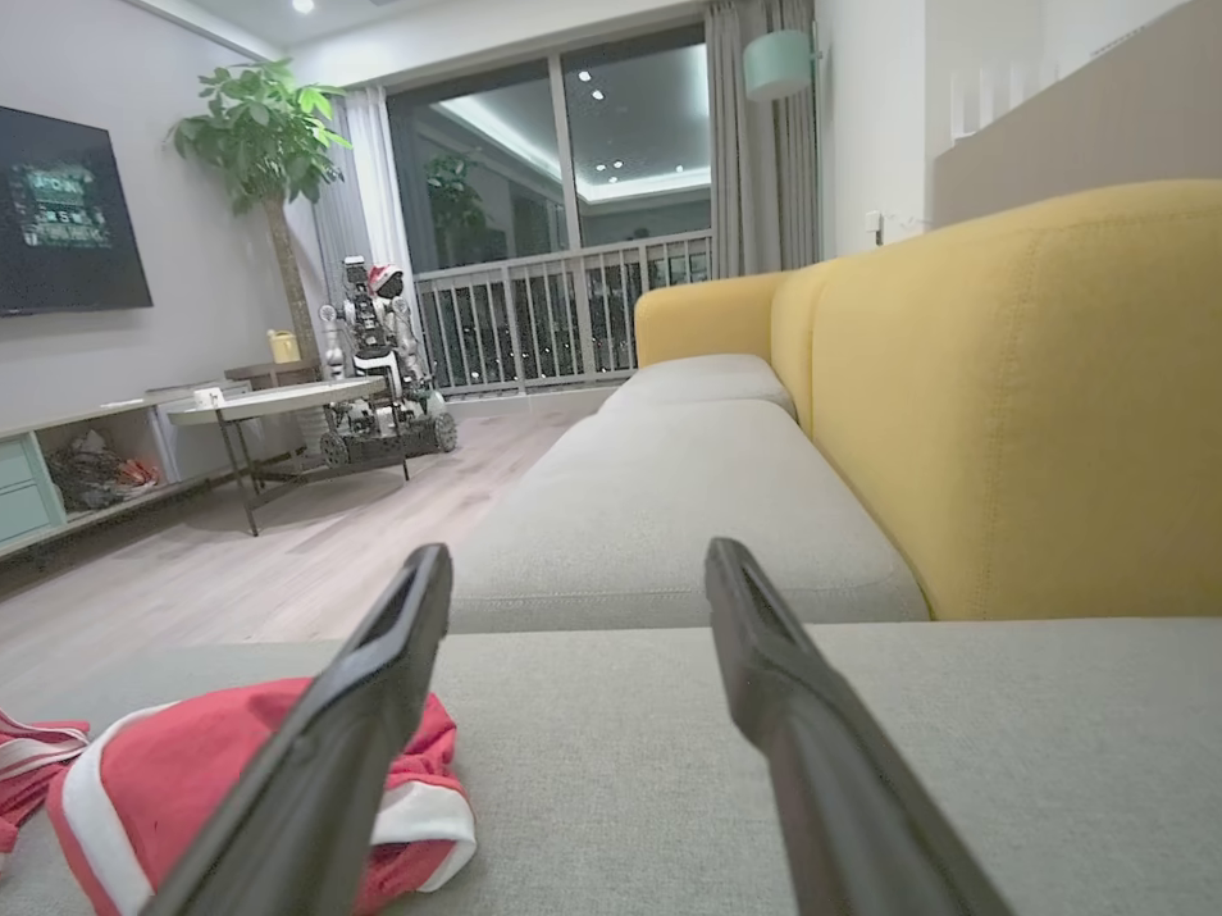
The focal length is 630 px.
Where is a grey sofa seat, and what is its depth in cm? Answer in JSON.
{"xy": [661, 478], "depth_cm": 94.7}
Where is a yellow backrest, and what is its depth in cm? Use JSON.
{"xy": [1094, 356], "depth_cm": 49.7}
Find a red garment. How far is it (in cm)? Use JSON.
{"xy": [142, 789], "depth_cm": 24.1}
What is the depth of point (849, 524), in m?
0.75
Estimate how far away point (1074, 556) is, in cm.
54.3
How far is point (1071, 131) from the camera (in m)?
0.93
